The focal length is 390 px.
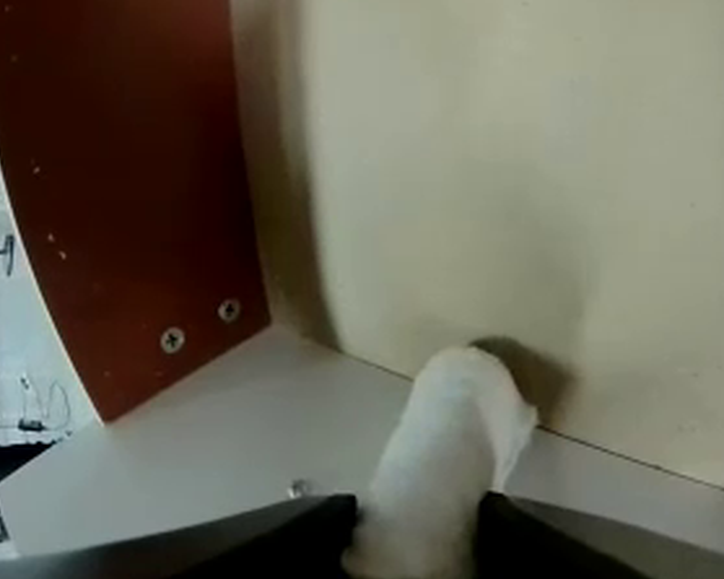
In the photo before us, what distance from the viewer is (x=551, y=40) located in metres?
0.087

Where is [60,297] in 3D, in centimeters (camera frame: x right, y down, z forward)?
(-11.2, 0.2, 13.1)

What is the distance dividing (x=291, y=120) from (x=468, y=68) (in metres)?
0.076

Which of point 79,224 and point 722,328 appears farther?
point 79,224

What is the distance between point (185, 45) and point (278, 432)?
15.7cm

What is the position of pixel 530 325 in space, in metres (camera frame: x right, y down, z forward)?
(0.056, 0.012, 0.123)

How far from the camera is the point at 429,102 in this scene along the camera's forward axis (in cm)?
11.5

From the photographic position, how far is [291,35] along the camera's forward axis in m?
0.136

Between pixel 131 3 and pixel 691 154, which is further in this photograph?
pixel 131 3

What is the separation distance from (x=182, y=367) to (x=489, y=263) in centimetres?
14.6

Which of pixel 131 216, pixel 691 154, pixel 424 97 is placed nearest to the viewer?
pixel 691 154

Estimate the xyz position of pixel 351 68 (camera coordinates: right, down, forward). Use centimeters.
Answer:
(-0.5, -7.6, 12.7)

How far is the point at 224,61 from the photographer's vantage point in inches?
6.08

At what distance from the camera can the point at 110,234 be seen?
0.462 ft

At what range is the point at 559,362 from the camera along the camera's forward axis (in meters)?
0.121

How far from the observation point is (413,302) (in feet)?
0.493

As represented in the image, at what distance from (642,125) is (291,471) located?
0.153 metres

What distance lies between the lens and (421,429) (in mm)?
102

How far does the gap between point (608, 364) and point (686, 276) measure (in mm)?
39

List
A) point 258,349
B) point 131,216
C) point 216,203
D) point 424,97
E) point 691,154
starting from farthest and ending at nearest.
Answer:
point 258,349, point 216,203, point 131,216, point 424,97, point 691,154

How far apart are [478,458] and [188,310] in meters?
0.141

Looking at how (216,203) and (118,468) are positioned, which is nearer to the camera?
(118,468)

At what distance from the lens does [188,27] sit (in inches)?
5.41
